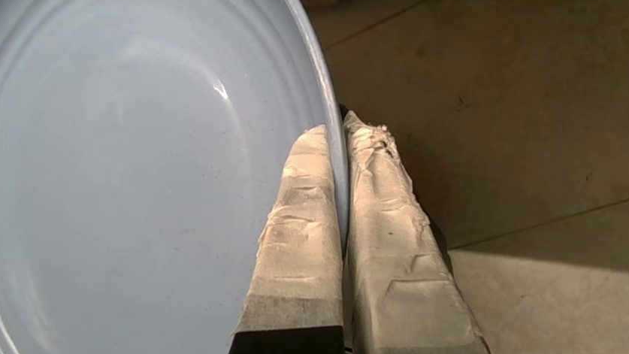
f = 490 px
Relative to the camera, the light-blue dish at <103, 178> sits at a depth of 17.9 cm.
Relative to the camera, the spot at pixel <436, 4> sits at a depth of 66.1 cm.
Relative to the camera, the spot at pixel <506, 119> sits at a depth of 62.9 cm.
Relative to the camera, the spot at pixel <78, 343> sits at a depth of 18.1 cm.
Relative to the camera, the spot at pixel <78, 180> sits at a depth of 18.3 cm.
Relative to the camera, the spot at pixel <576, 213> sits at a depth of 59.6 cm.
